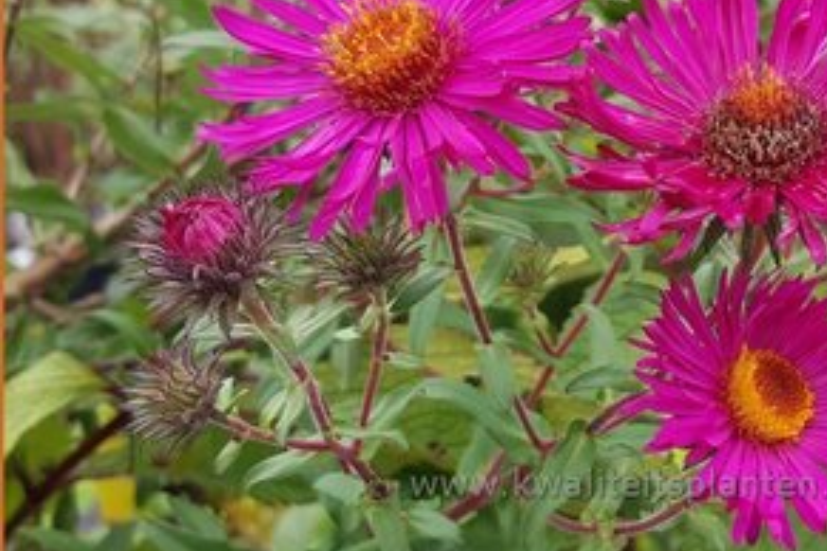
the pink aster flower at <765, 112> depth from viewpoint: 0.24 m
the yellow flower center at <390, 52> depth value: 0.24 m
distance camera to the reddish stem at <623, 524>: 0.26 m
the surface at <248, 524> range from camera: 0.37 m
